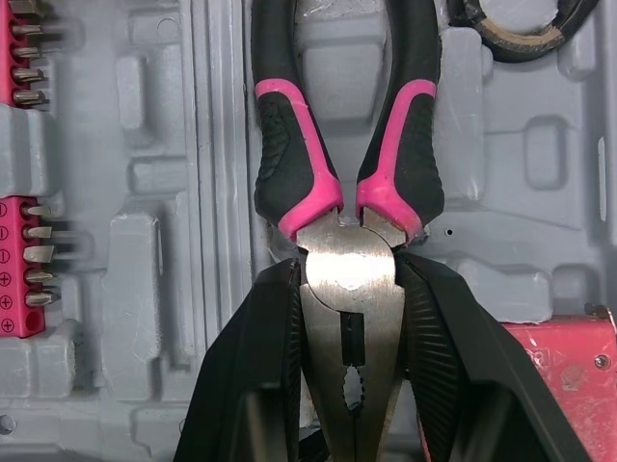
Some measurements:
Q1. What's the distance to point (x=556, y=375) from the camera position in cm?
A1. About 11.1 centimeters from the camera.

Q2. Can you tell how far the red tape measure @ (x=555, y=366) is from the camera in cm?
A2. The depth is 11.1 centimeters.

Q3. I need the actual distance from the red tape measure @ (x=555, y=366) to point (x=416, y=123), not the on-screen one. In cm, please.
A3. 8.2 centimeters or so.

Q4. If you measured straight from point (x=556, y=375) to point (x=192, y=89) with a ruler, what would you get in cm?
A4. About 14.3 centimeters apart.

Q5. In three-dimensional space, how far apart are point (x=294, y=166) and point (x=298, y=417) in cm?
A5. Estimated: 5.5 centimeters.

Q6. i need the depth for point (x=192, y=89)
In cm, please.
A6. That's 12.4 centimeters.

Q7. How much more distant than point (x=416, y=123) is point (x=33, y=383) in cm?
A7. 3.1 centimeters more distance.

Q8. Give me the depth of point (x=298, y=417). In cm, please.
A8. Somewhere near 7.3 centimeters.

